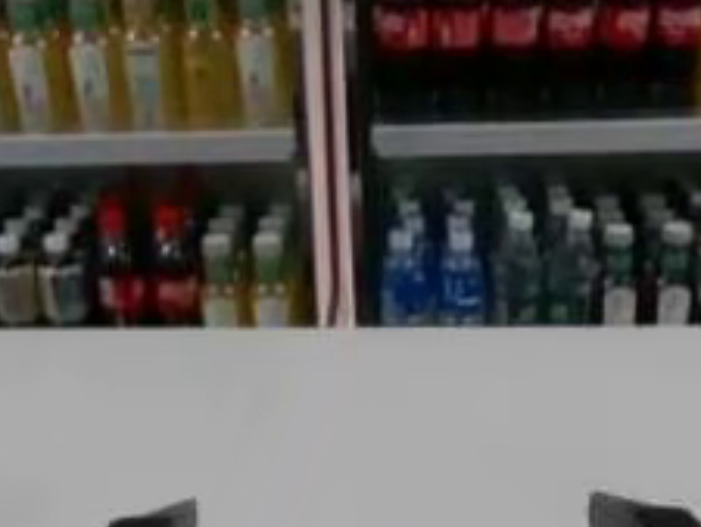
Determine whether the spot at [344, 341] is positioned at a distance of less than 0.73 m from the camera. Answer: yes
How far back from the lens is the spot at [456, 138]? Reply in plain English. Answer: In camera coordinates, the spot at [456, 138] has a depth of 1.32 m.
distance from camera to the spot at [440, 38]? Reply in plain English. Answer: From where the picture was taken, the spot at [440, 38] is about 1.33 m away.
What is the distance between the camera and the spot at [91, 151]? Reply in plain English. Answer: From where the picture was taken, the spot at [91, 151] is about 1.36 m away.
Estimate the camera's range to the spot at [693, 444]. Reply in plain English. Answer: The distance from the camera to the spot at [693, 444] is 0.42 m.
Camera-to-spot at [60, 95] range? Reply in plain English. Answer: The estimated depth of the spot at [60, 95] from the camera is 1.38 m.
